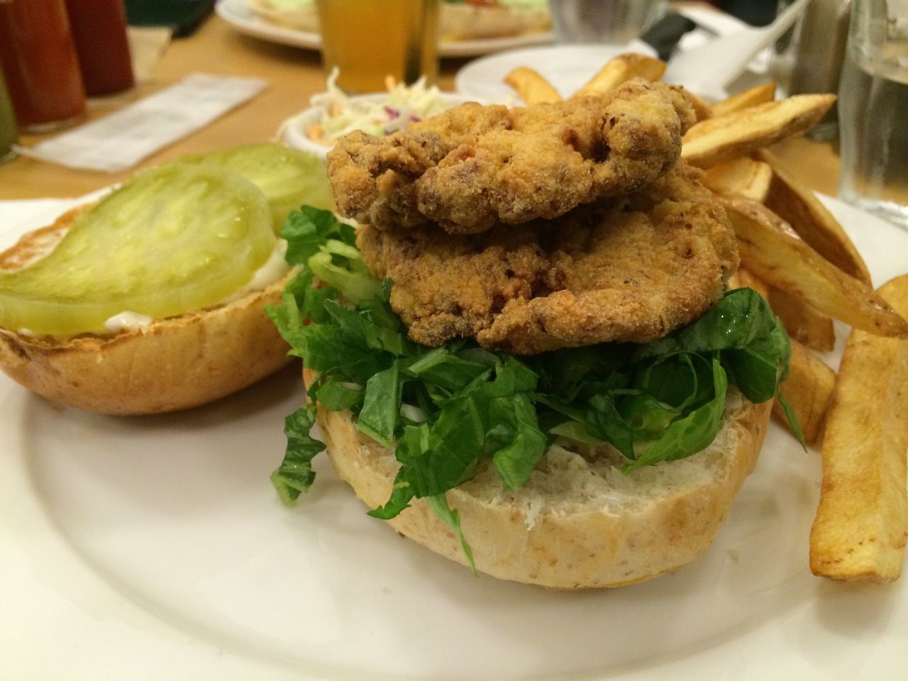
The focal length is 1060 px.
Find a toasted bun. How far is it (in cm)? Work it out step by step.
Position in the image: (572, 505)
Endpoints: (369, 505), (728, 505)
Size in pixels = 728 − 369 = 359 px
Physical size ≈ 8.3 cm
Distance from the camera = focal length × physical size / size in pixels = 1060 × 8.3 / 359 = 24.5 cm
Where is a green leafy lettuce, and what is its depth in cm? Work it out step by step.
Position in the image: (499, 385)
Endpoints: (292, 352), (772, 396)
Size in pixels = √((772 − 292)² + (396 − 352)²) = 482 px
Physical size ≈ 11.5 cm
Distance from the camera = focal length × physical size / size in pixels = 1060 × 11.5 / 482 = 25.3 cm
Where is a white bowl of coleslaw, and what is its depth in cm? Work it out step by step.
Position in the image: (362, 113)
Endpoints: (282, 130), (469, 99)
Size in pixels = √((469 − 282)² + (130 − 99)²) = 190 px
Physical size ≈ 7.8 cm
Distance from the camera = focal length × physical size / size in pixels = 1060 × 7.8 / 190 = 43.5 cm
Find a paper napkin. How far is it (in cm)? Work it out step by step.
Position in the image: (146, 125)
Endpoints: (23, 155), (262, 81)
Size in pixels = √((262 − 23)² + (155 − 81)²) = 250 px
Physical size ≈ 11.7 cm
Distance from the camera = focal length × physical size / size in pixels = 1060 × 11.7 / 250 = 49.6 cm
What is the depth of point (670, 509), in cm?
24.3
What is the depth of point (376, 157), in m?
0.243
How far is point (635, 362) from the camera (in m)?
0.255
